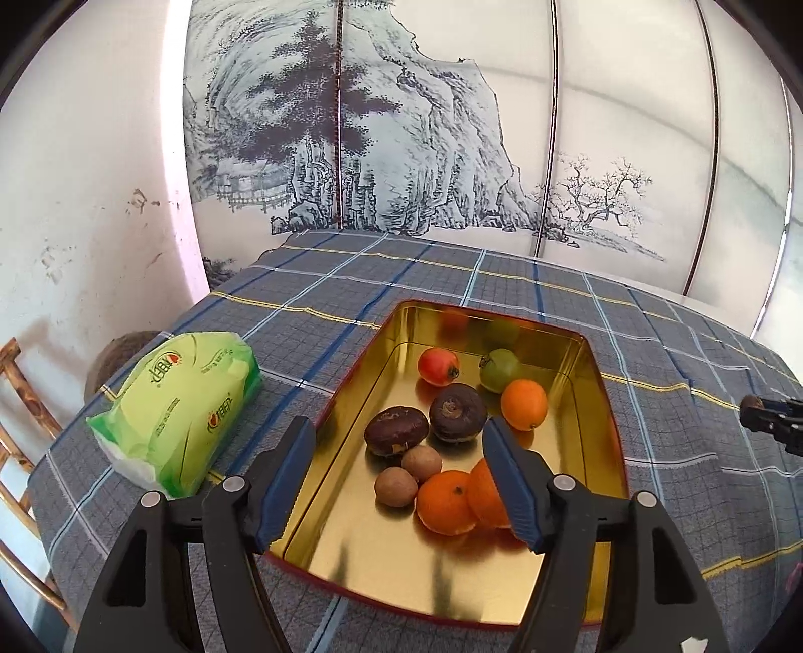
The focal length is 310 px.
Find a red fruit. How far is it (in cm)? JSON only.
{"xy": [438, 367], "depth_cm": 24.0}
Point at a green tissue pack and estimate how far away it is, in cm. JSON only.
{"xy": [176, 407], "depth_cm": 15.0}
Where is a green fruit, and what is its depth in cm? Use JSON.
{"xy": [500, 369], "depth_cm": 23.3}
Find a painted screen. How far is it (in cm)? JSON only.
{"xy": [402, 151], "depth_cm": 59.9}
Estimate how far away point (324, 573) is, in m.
0.129
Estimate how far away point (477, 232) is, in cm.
68.7
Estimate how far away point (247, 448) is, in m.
0.192
